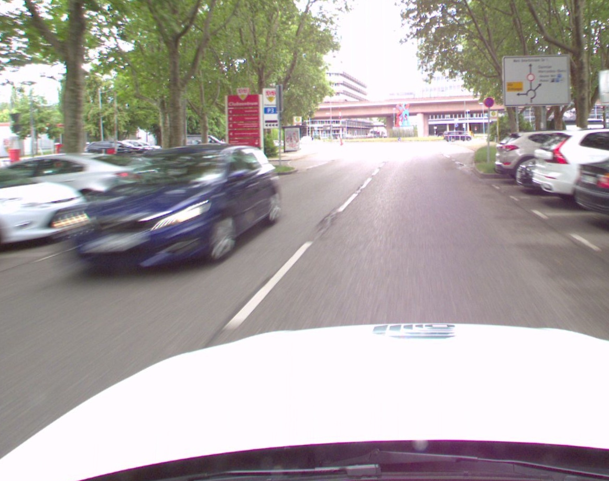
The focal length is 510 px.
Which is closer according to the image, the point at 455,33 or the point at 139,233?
the point at 139,233

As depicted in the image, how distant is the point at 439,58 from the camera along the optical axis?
32364 mm

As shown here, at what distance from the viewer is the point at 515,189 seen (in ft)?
42.3

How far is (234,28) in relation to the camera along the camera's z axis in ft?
110

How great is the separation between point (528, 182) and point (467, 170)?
27.8ft

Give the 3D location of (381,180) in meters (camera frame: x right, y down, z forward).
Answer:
(2.63, -1.94, 16.90)

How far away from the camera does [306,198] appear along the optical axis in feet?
42.9

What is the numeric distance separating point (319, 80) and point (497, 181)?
164ft

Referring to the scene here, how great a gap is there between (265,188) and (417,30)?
77.2ft

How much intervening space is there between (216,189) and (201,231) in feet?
2.00

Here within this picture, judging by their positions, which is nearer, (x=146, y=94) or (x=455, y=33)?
(x=455, y=33)

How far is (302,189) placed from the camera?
15.4 meters

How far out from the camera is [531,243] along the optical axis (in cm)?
679

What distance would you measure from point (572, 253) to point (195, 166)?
5.94m

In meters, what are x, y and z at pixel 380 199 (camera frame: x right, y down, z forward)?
(1.86, -0.94, 12.12)

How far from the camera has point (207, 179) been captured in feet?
24.2

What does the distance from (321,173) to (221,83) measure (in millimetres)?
29482

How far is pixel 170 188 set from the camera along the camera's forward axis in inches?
276

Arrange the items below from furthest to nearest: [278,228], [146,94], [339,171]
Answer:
1. [146,94]
2. [339,171]
3. [278,228]

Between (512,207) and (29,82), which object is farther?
(29,82)

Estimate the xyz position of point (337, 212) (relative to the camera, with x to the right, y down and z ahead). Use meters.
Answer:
(0.71, -0.53, 10.18)

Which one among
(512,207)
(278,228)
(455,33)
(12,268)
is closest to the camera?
(12,268)

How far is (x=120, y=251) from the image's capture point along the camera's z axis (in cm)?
690
